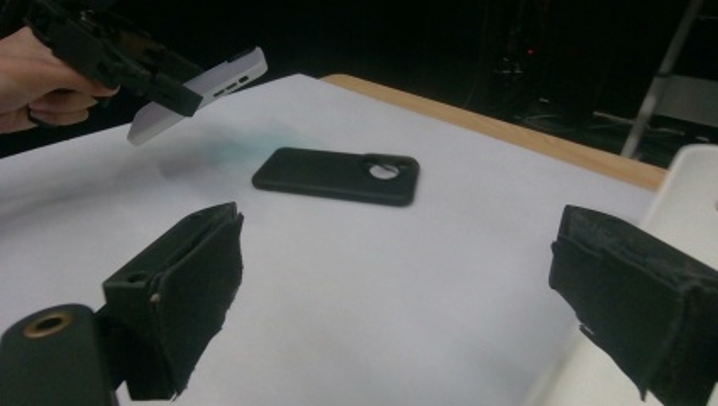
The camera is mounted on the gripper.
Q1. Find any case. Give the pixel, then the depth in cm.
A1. 231,78, 32.8 cm

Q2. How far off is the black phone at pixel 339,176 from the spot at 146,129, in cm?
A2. 18.2 cm

